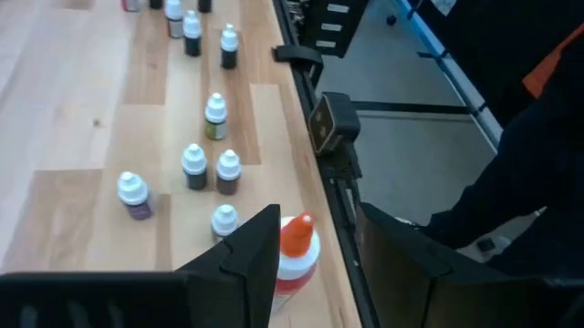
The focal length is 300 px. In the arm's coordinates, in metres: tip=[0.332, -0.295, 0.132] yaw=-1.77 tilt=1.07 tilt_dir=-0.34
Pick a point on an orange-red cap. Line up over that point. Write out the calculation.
Orange-red cap: pixel (295, 232)
Where the gripper would land: (308, 238)
Error right in the picture ≈ -0.005 m
Error up in the picture ≈ 0.003 m
Picture right, in the arm's axes = (cos(yaw), sin(yaw)) = (cos(-1.77), sin(-1.77)) = (-0.198, -0.980)
Picture up, in the arm's axes = (-sin(yaw), cos(yaw)) = (0.980, -0.198)
Move = error right × picture right + error up × picture up = -0.005 × (-0.198, -0.980) + 0.003 × (0.980, -0.198) = (0.004, 0.004) m
New position = tip + move = (0.332, -0.295) + (0.004, 0.004) = (0.336, -0.291) m
Distance to move = √(0.004² + 0.004²) = 0.006 m
Lined up to begin with (within 0.02 m)? 0.006 < 0.02, so yes
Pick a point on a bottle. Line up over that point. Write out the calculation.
Bottle: pixel (132, 191)
Where the gripper would land: (308, 238)
Error right in the picture ≈ -0.097 m
Error up in the picture ≈ 0.057 m
Picture right, in the arm's axes = (cos(yaw), sin(yaw)) = (cos(-1.77), sin(-1.77)) = (-0.198, -0.980)
Picture up, in the arm's axes = (-sin(yaw), cos(yaw)) = (0.980, -0.198)
Move = error right × picture right + error up × picture up = -0.097 × (-0.198, -0.980) + 0.057 × (0.980, -0.198) = (0.075, 0.084) m
New position = tip + move = (0.332, -0.295) + (0.075, 0.084) = (0.407, -0.211) m
Distance to move = √(0.075² + 0.084²) = 0.113 m
Lined up to begin with (within 0.02 m)? 0.113 ≥ 0.02, so no
